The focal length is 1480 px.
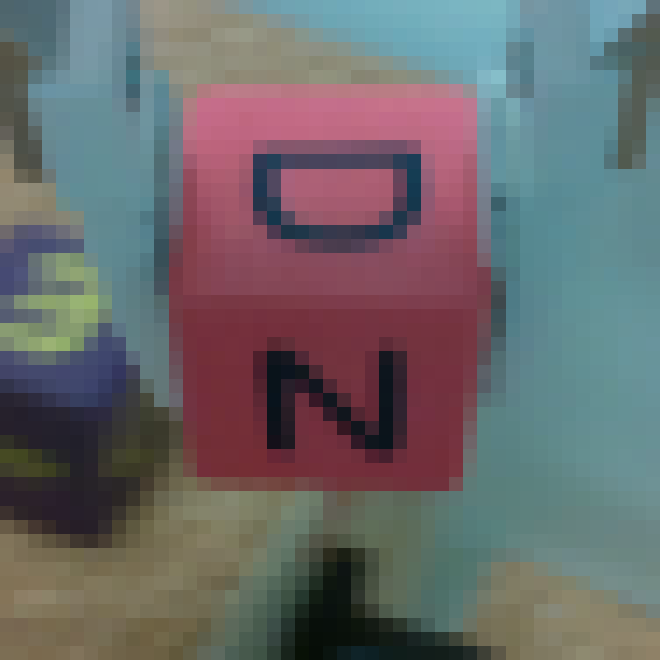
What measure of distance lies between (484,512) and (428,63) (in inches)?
6.79

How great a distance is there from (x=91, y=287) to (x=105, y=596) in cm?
5.2

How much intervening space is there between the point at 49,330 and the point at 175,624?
5.3 centimetres

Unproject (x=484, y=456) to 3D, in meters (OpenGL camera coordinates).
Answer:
(0.053, -0.044, -0.508)

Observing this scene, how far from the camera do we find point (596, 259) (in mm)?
435

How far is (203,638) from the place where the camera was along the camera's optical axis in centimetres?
24.8

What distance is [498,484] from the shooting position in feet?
1.687

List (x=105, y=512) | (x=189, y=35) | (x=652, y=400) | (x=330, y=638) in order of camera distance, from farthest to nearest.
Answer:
(x=652, y=400) → (x=189, y=35) → (x=330, y=638) → (x=105, y=512)

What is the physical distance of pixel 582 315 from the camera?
450 millimetres

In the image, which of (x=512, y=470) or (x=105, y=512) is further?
(x=512, y=470)

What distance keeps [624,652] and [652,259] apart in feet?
0.524

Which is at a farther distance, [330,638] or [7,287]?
[330,638]

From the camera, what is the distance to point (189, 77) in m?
0.355

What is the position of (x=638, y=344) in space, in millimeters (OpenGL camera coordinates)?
(94, -4, -447)

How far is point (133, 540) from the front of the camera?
0.845 feet

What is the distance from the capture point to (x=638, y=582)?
1.693 feet

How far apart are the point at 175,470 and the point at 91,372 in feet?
0.126

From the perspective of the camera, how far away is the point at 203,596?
0.827 feet

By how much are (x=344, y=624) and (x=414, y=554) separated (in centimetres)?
11.8

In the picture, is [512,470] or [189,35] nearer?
[189,35]

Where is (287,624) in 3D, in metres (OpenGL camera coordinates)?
(-0.009, -0.062, -0.309)

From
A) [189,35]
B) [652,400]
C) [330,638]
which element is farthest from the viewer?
[652,400]

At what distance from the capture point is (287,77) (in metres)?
0.355
